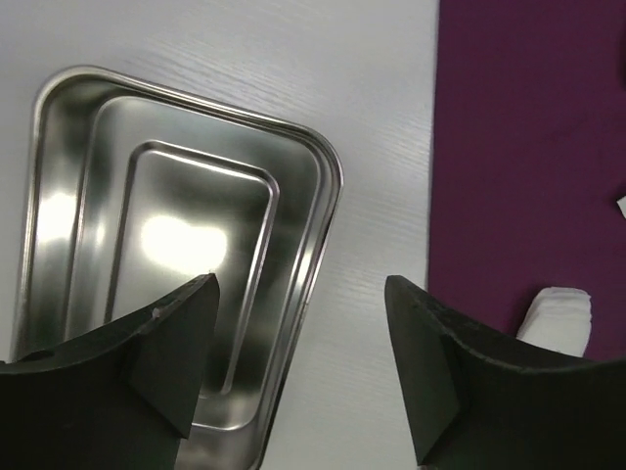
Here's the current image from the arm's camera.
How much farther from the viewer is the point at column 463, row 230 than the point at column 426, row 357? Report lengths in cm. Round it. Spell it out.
Sixteen centimetres.
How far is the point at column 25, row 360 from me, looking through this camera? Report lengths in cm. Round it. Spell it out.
Seven centimetres.
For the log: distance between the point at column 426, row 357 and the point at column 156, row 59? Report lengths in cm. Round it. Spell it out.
Twenty-two centimetres.
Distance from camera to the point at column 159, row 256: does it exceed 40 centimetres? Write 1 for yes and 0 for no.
0
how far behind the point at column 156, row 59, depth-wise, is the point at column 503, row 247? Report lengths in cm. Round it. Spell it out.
Four centimetres.
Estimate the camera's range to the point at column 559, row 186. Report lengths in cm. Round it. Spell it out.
Twenty-five centimetres.
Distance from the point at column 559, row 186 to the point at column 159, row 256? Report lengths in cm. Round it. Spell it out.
Twenty-seven centimetres.
